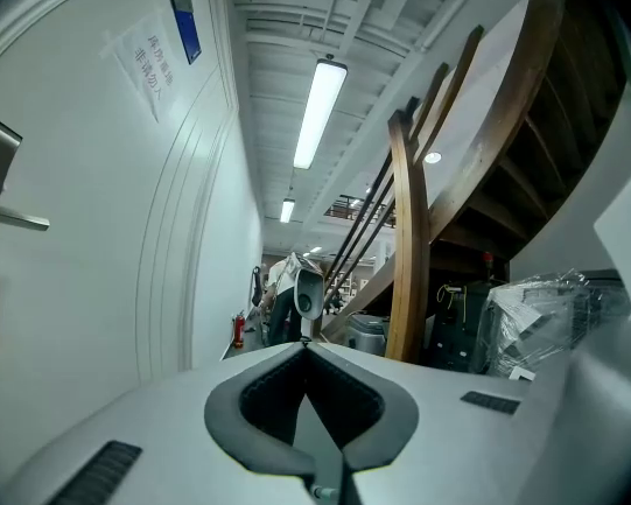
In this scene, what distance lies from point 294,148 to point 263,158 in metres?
0.572

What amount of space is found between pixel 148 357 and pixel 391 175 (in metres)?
2.065

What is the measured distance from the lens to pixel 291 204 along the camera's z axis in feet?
11.171

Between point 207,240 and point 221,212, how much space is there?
13.82 inches

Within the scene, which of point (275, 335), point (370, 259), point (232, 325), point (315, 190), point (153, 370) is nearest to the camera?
point (153, 370)

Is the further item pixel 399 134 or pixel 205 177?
pixel 399 134

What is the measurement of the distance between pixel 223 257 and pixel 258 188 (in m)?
2.067

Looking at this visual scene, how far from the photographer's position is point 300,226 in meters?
4.448

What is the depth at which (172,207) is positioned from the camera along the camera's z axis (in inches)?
25.89

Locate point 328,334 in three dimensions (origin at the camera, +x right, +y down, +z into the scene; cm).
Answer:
(23.6, 142.5, 291.8)

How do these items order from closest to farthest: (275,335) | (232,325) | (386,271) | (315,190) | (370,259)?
(386,271), (275,335), (232,325), (315,190), (370,259)

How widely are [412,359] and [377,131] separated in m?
2.144

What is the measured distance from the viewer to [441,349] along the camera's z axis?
1351 mm

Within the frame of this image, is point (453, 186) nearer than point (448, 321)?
Yes

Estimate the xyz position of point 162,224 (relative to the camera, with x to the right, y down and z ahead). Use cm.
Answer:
(-65.2, -12.7, 60.5)

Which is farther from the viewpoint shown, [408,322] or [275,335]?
[275,335]

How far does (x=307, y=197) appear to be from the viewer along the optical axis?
396.9 centimetres

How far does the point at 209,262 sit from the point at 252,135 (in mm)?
1786

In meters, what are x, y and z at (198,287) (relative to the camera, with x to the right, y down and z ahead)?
(-0.844, 0.252, 1.117)

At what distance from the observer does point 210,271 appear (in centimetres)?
133.8

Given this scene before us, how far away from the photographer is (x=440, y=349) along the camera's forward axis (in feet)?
4.479

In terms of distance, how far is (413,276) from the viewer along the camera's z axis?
1.103 metres

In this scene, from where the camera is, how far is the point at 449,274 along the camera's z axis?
1591mm
